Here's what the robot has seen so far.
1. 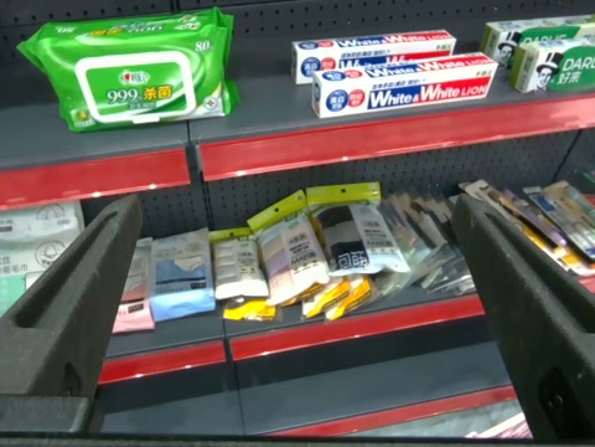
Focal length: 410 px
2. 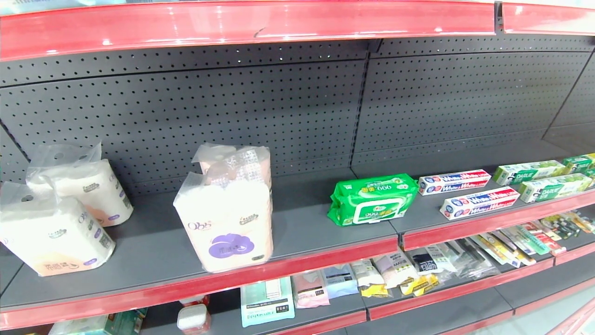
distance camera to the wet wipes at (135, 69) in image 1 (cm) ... 40.1
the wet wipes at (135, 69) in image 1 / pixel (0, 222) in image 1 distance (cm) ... 52.8
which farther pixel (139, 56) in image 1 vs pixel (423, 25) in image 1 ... pixel (423, 25) in image 1
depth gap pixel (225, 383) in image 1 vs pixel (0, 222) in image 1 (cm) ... 30.2
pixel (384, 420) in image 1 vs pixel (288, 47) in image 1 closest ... pixel (288, 47) in image 1
